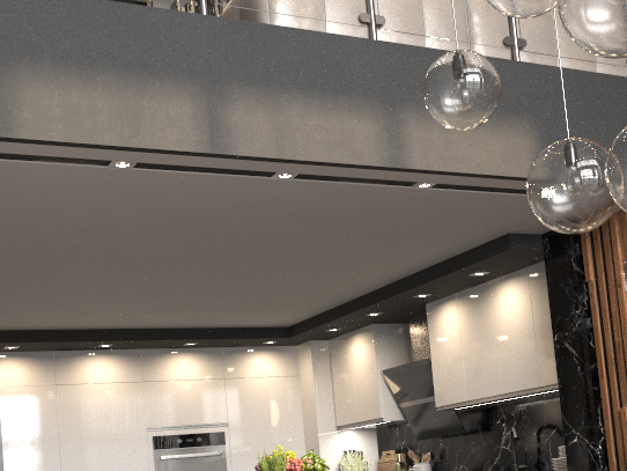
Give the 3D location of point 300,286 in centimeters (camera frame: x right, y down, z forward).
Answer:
(-9, 36, 722)

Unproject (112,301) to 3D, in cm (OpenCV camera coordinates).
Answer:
(-140, 47, 720)

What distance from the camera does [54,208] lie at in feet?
16.1

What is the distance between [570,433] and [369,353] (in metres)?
2.90

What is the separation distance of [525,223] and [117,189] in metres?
2.46

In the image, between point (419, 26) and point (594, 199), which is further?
point (419, 26)

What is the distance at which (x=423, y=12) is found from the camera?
5.07 m

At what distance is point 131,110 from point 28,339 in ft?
14.1

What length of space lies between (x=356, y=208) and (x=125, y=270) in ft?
5.60

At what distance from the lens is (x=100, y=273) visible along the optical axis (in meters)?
6.31

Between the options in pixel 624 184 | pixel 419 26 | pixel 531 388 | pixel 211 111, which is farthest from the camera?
pixel 531 388

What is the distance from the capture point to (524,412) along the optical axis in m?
7.28

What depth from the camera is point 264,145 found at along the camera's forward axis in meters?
4.42

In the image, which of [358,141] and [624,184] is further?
[358,141]

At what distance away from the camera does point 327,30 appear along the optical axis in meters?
4.85

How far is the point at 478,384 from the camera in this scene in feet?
23.3

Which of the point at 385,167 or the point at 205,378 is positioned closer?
the point at 385,167

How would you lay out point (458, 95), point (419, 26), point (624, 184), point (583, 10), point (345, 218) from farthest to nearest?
point (345, 218) > point (419, 26) > point (458, 95) > point (624, 184) > point (583, 10)

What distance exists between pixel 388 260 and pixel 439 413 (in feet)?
6.17

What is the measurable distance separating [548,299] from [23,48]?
3.44 m

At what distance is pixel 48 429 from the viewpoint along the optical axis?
328 inches

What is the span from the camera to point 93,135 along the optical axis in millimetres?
4103

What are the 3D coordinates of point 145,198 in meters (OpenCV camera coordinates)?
(-0.78, -0.16, 4.85)
